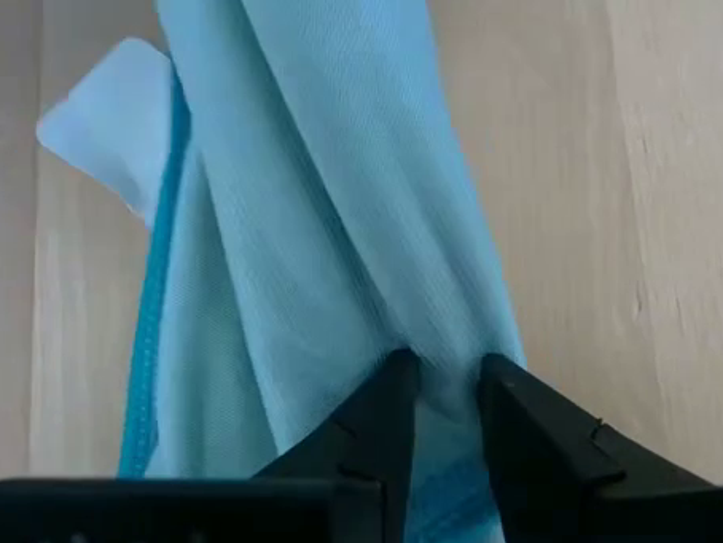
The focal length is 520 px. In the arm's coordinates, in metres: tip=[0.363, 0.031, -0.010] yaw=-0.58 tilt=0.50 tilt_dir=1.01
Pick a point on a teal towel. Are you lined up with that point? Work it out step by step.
Teal towel: at (440, 327)
Going straight down, the gripper lands at: (451, 382)
Error right in the image ≈ -0.003 m
Error up in the image ≈ 0.011 m
Image right, in the arm's axes = (cos(yaw), sin(yaw)) = (cos(-0.58), sin(-0.58)) = (0.836, -0.548)
Image up, in the arm's axes = (-sin(yaw), cos(yaw)) = (0.548, 0.836)
Move = error right × image right + error up × image up = -0.003 × (0.836, -0.548) + 0.011 × (0.548, 0.836) = (0.004, 0.011) m
New position = tip + move = (0.363, 0.031) + (0.004, 0.011) = (0.367, 0.042) m
Length of the move = √(0.004² + 0.011²) = 0.012 m
Lined up (within 0.02 m)? 0.012 < 0.02, so yes
